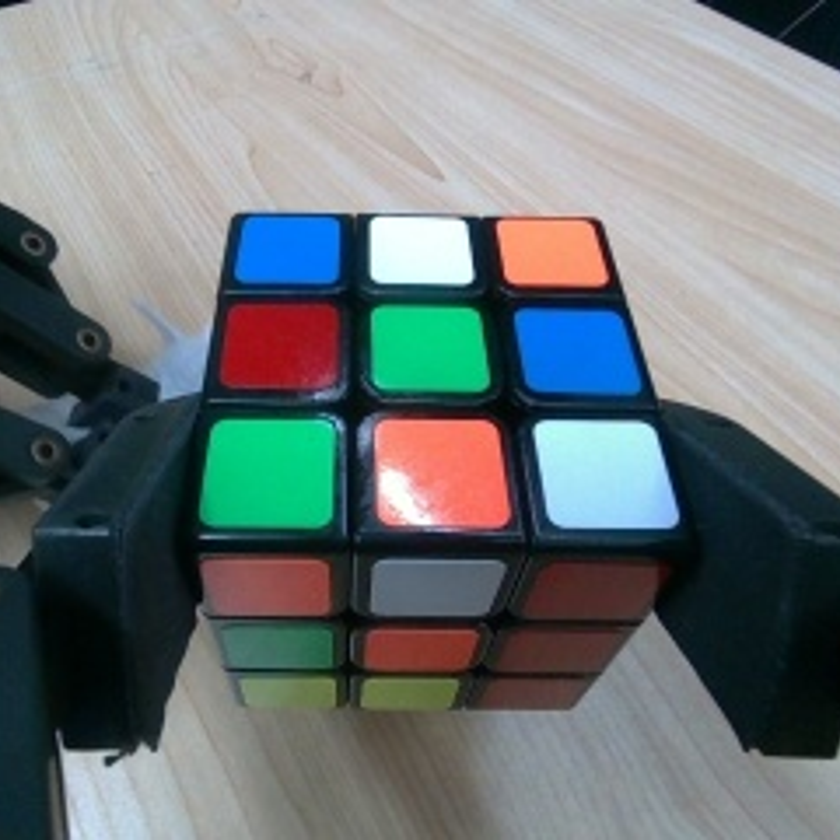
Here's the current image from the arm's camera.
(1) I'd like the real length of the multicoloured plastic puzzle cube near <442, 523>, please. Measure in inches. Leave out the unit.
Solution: 2.6
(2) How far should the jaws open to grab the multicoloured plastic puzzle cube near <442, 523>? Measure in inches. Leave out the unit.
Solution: 1.9
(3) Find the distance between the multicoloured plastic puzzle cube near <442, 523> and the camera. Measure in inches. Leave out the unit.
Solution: 2.9
